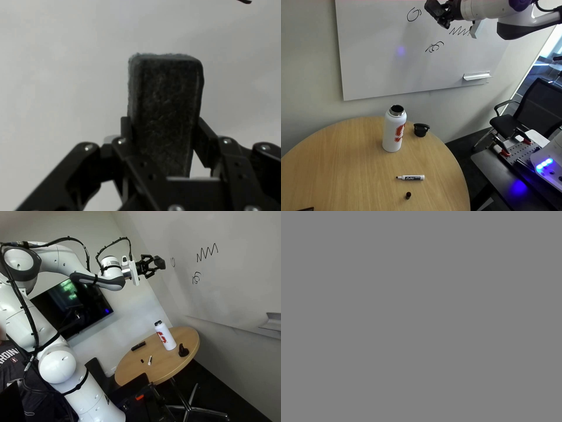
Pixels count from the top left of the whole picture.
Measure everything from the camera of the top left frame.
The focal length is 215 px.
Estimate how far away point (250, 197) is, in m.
0.07
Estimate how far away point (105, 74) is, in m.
0.32
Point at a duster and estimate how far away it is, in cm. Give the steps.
Position in the image: (166, 88)
Opposite edges: (127, 114), (199, 115)
Apparent size = √((199 - 127)² + (115 - 114)²) = 72 px
Physical size ≈ 5.2 cm
Distance from the camera = focal length × physical size / apparent size = 215 × 5.2 / 72 = 15.5 cm
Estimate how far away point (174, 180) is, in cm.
9.4
